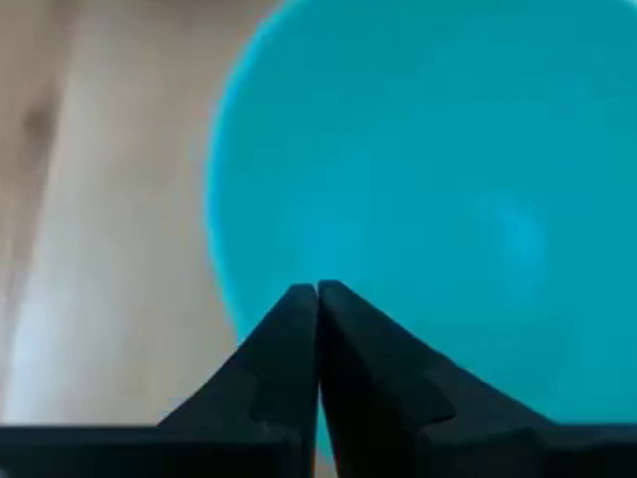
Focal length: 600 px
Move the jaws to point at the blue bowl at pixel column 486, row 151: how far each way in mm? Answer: right: 70 mm and up: 2 mm
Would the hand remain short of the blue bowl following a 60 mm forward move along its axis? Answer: yes
